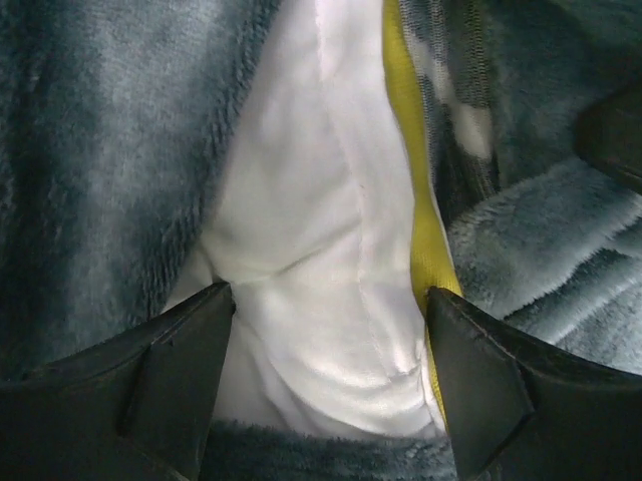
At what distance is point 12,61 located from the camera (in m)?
0.11

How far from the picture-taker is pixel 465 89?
12.8cm

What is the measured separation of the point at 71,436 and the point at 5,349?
0.285 feet

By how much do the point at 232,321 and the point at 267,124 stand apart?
66mm

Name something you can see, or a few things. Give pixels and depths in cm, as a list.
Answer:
- pillow (311, 251): 13.4 cm

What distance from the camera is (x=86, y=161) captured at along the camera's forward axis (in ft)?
0.41

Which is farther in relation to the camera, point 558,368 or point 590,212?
point 590,212

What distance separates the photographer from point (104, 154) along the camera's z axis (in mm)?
124

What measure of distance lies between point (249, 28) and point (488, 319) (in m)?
0.10

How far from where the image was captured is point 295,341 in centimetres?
14.1

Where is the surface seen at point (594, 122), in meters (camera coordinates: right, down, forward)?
(0.066, -0.028, 0.102)

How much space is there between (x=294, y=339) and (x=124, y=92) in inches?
3.47

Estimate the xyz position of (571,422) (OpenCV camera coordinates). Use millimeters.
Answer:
(35, 26, 59)

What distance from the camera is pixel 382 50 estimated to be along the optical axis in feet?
0.38

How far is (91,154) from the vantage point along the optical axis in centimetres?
12.4

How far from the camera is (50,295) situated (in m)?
0.13

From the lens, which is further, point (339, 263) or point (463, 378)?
point (339, 263)

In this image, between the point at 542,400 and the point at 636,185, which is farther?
the point at 636,185
